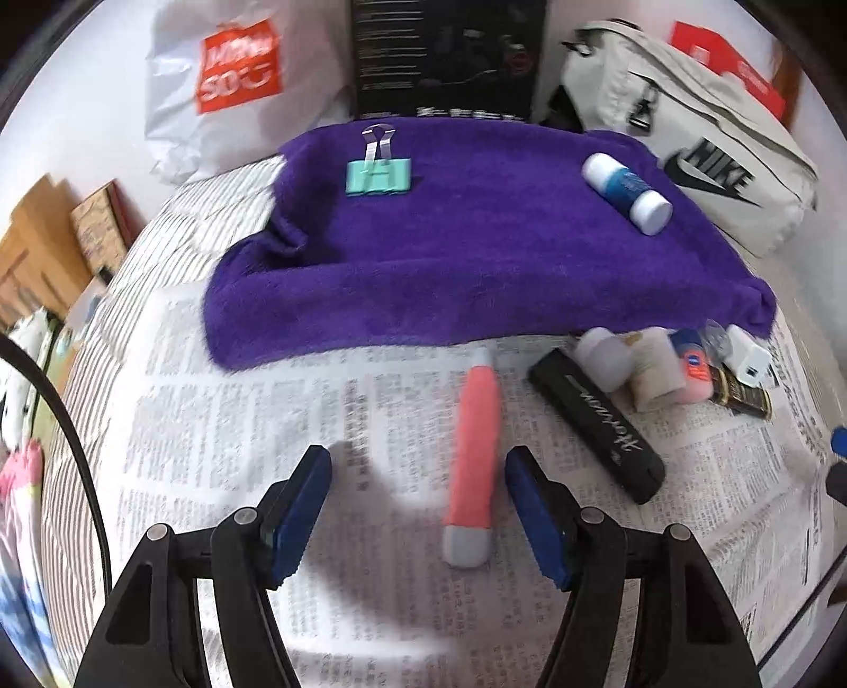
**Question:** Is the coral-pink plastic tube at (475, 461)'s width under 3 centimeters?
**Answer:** Yep.

